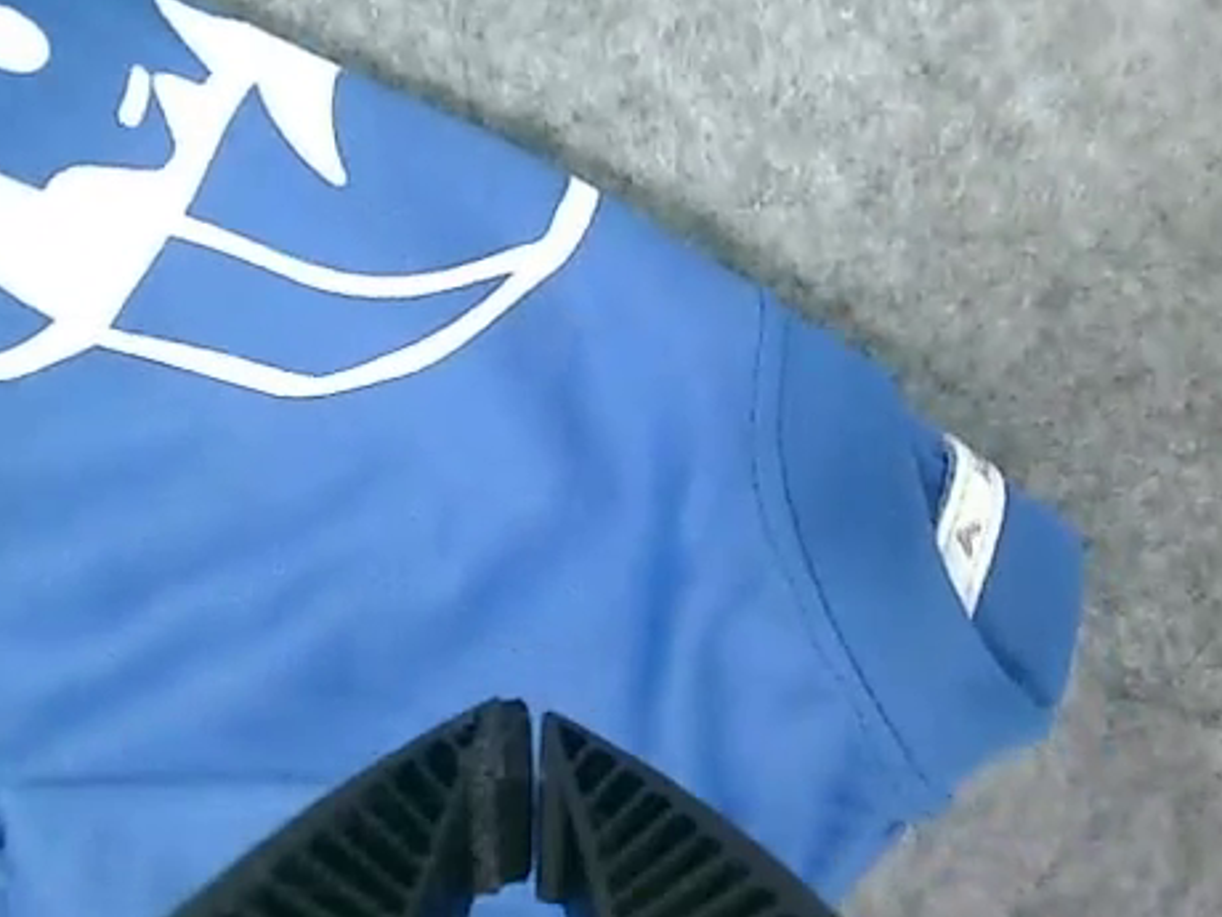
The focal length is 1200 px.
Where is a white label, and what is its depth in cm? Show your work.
Pixel: (968, 519)
Edge pixels: (962, 606), (976, 455)
Span in pixels = sqrt((976 - 962)^2 + (606 - 455)^2) = 152 px
Real span ≈ 2.6 cm
Distance from the camera = focal length * real span / span in pixels = 1200 * 2.6 / 152 = 20.5 cm
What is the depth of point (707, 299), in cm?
19.9
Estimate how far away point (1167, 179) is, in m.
0.202
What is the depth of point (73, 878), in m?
0.228
